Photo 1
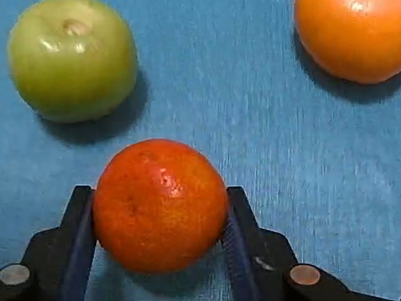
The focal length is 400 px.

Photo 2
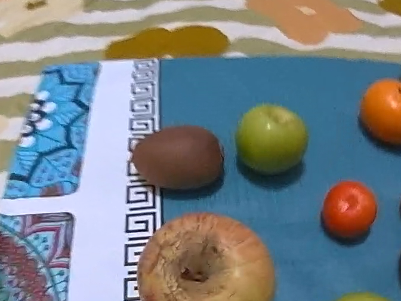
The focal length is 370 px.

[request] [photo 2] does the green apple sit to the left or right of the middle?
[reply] right
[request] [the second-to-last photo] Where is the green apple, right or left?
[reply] left
